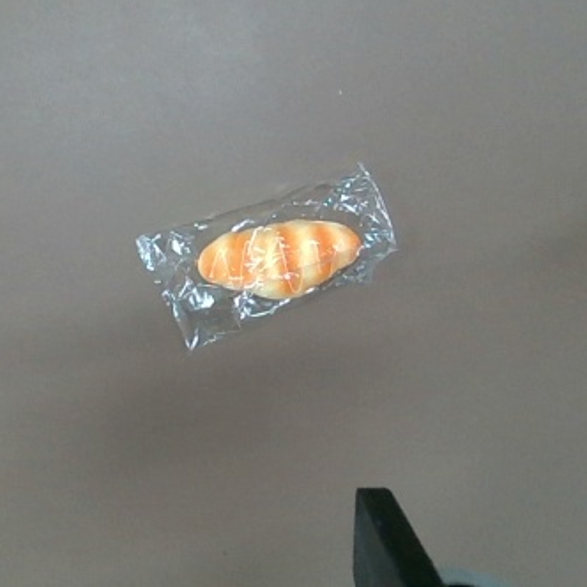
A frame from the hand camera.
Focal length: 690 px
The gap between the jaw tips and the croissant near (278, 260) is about 40 centimeters.
